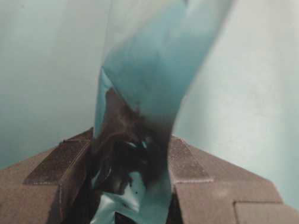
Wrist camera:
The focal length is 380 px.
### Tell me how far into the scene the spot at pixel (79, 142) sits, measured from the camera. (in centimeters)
Close to 12.4 cm.

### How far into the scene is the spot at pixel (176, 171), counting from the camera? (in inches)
Close to 4.0 in.

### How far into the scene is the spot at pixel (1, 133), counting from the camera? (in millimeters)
Close to 168 mm.

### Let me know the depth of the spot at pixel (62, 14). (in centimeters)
That's 20.9 cm.

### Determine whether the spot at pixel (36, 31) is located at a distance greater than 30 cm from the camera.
Nope

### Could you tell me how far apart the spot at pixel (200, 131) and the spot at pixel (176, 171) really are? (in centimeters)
Best guess: 9.4 cm.

